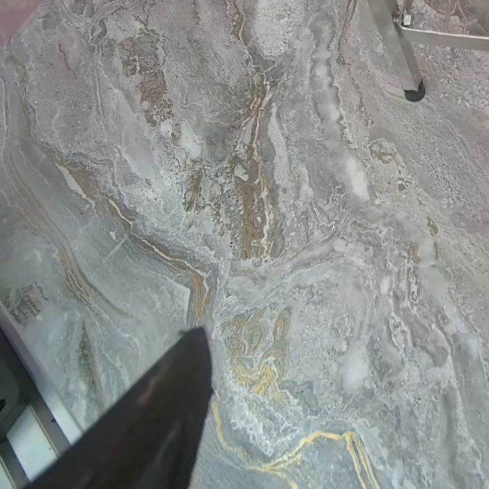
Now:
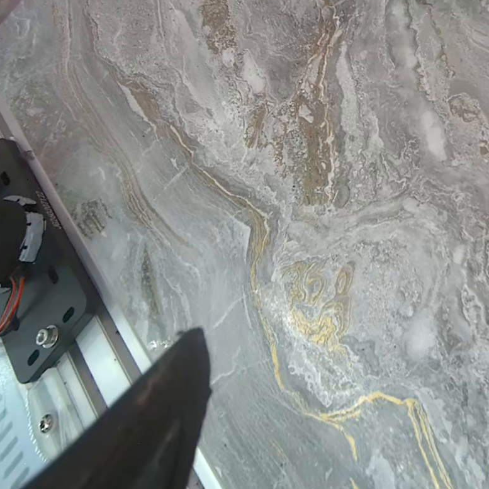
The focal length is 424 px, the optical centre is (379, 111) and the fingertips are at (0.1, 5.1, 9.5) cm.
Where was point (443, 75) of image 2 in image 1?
[363, 125]
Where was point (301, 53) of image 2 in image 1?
[235, 118]
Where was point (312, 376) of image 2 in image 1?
[254, 427]
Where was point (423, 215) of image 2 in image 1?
[351, 253]
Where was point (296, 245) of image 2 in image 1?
[234, 299]
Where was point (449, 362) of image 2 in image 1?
[381, 389]
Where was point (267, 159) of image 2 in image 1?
[205, 220]
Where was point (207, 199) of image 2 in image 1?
[147, 267]
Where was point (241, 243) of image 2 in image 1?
[182, 306]
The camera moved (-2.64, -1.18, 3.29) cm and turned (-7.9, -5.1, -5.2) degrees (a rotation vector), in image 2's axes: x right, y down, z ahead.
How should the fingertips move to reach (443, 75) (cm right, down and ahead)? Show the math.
Match in image 1: (363, 125)
Lens distortion: small
Corrected for the turn = (363, 125) rotated by (7.9, 5.1, 5.2) degrees = (402, 67)
Parallax in x = 402 − 443 = -41 px
Pixels from centre = 402 − 379 = 23 px
Depth = (focal length × move right − pixels from centre × move ahead) ÷ parallax = (424 × (-2.64) − 23 × 3.29) ÷ (-41) = (-1119.36 − 75.67) ÷ (-41) = -1195.03 ÷ (-41) = 29.1 cm
Right of the camera ≈ 4.4 cm
Down from the camera ≈ -2.3 cm
Offset = (right, down, depth) − fingertips = (4.4, -2.3, 29.1) − (0.1, 5.1, 9.5) = (4.3, -7.4, 19.6) cm
Between the fingers? no
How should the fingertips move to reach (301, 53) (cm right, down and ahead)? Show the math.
Match in image 1: (235, 118)
Lens distortion: small
Corrected for the turn = (235, 118) rotated by (7.9, 5.1, 5.2) degrees = (277, 49)
Parallax in x = 277 − 301 = -24 px
Pixels from centre = 277 − 379 = -102 px
Depth = (focal length × move right − pixels from centre × move ahead) ÷ parallax = (424 × (-2.64) − (-102) × 3.29) ÷ (-24) = (-1119.36 − (-335.58)) ÷ (-24) = -783.78 ÷ (-24) = 32.7 cm
Right of the camera ≈ -6.0 cm
Down from the camera ≈ -4.1 cm
Offset = (right, down, depth) − fingertips = (-6.0, -4.1, 32.7) − (0.1, 5.1, 9.5) = (-6.1, -9.2, 23.2) cm
Between the fingers? no
